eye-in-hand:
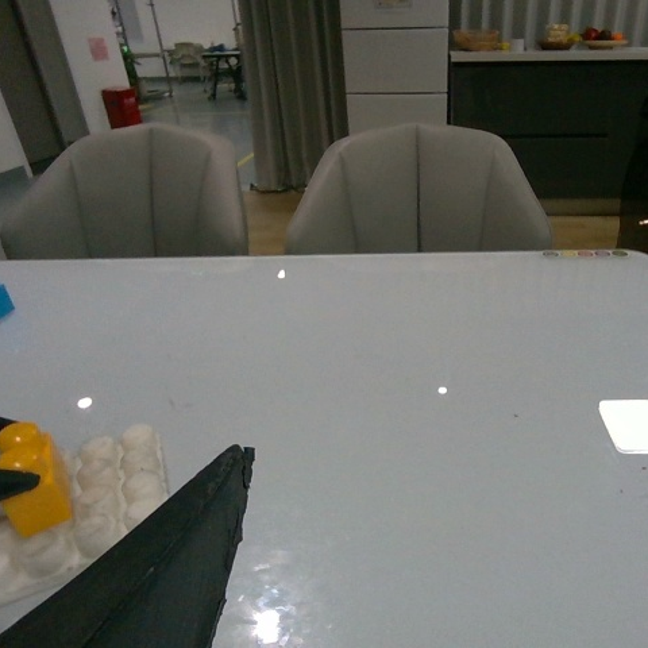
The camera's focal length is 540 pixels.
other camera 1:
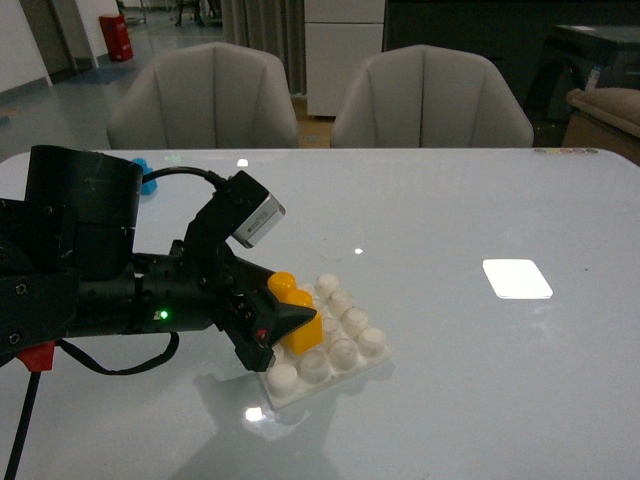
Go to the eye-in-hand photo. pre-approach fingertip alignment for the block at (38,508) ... left 258 mm; down 216 mm
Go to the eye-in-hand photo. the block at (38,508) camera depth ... 361 mm
